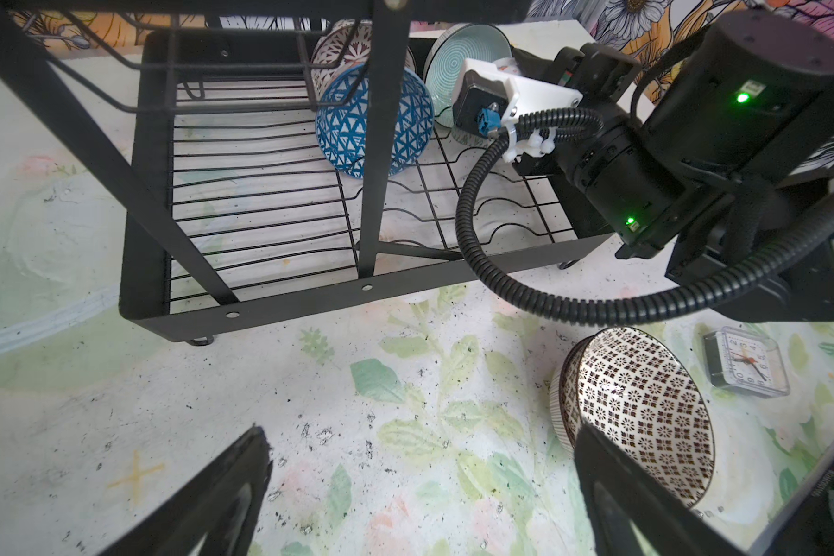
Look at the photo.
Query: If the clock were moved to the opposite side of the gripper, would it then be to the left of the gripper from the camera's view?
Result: Yes.
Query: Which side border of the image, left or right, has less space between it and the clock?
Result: Right.
